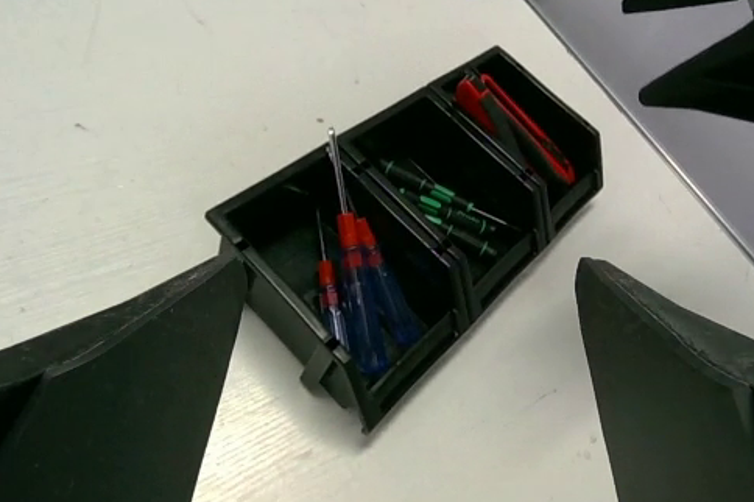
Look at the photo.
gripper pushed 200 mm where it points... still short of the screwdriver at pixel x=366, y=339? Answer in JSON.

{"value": false}

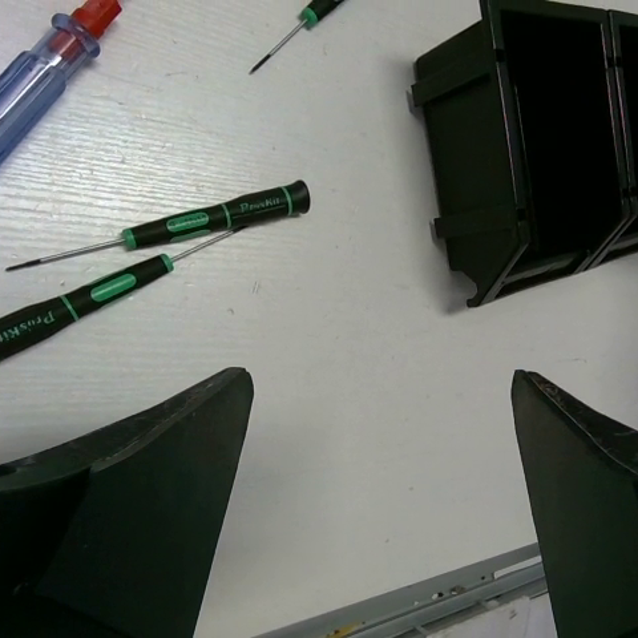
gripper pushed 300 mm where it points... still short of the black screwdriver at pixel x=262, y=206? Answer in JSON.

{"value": false}

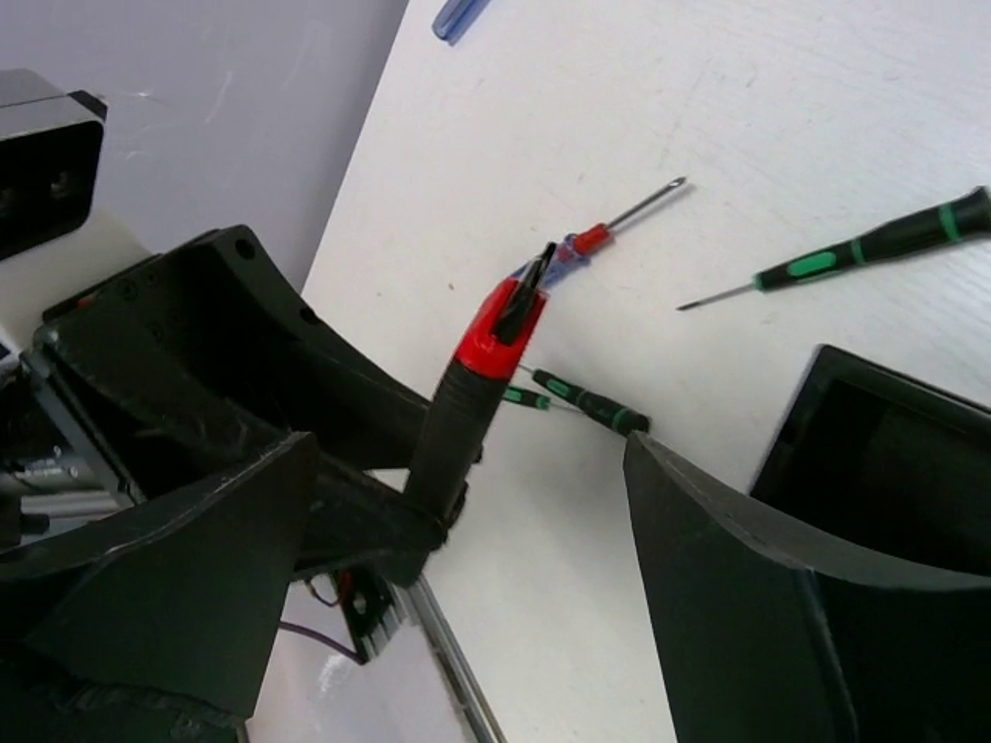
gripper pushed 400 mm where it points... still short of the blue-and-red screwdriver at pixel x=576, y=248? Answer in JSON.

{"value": false}

